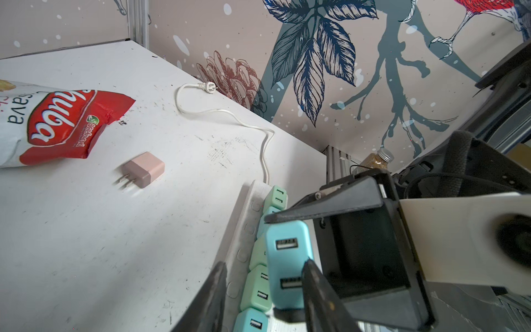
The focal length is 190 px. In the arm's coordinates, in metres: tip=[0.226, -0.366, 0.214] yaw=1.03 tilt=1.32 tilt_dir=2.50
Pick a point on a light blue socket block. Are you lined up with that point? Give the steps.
Light blue socket block: at (288, 244)
Where the gripper would land if it went straight down: below the image
Gap right in the image ≈ 0.014 m
Gap up in the image ≈ 0.012 m
Image right, in the arm's axes = (cos(yaw), sin(yaw)) = (cos(1.03), sin(1.03)) = (0.515, 0.857)
Image up, in the arm's axes = (-sin(yaw), cos(yaw)) = (-0.857, 0.515)
Move = gap right × image right + gap up × image up = 0.014 × (0.515, 0.857) + 0.012 × (-0.857, 0.515) = (-0.003, 0.018) m
Goal = tip + move = (0.226, -0.366) + (-0.003, 0.018) = (0.223, -0.348) m
Length of the move = √((-0.003)² + 0.018²) = 0.018 m
Lined up (within 0.02 m)? 0.018 < 0.02, so yes
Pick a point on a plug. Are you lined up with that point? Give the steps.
Plug: at (144, 167)
Where the gripper would land if it went straight down: below the image
Gap right in the image ≈ -0.135 m
Gap up in the image ≈ 0.179 m
Image right, in the arm's axes = (cos(yaw), sin(yaw)) = (cos(1.03), sin(1.03)) = (0.515, 0.857)
Image up, in the arm's axes = (-sin(yaw), cos(yaw)) = (-0.857, 0.515)
Move = gap right × image right + gap up × image up = -0.135 × (0.515, 0.857) + 0.179 × (-0.857, 0.515) = (-0.223, -0.024) m
Goal = tip + move = (0.226, -0.366) + (-0.223, -0.024) = (0.003, -0.390) m
Length of the move = √((-0.223)² + (-0.024)²) = 0.224 m
Lined up (within 0.02 m)? 0.224 ≥ 0.02, so no
